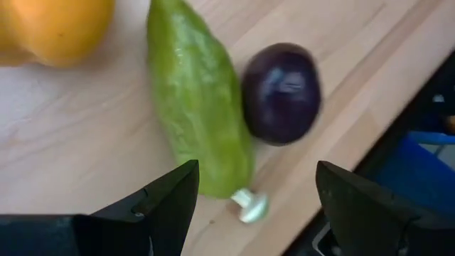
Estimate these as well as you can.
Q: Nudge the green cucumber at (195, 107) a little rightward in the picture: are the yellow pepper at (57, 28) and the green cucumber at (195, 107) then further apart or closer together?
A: further apart
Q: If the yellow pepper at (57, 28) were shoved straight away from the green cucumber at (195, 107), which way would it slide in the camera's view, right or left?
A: left
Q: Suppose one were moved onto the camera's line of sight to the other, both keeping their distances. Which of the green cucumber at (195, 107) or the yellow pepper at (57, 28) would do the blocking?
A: the yellow pepper
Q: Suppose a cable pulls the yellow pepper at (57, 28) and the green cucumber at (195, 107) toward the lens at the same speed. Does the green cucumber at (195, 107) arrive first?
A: no
